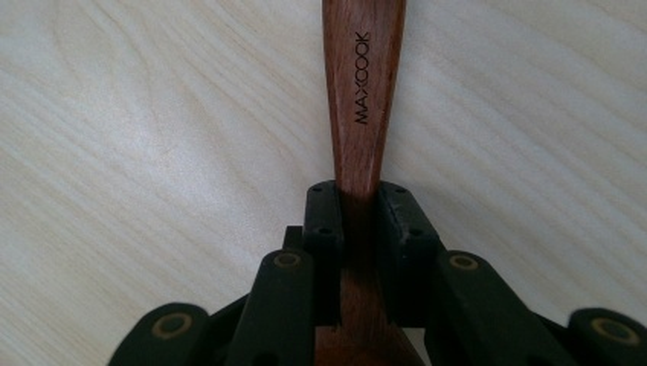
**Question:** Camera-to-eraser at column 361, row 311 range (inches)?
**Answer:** eraser not visible

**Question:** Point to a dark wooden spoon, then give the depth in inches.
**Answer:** column 363, row 92, 3.2 inches

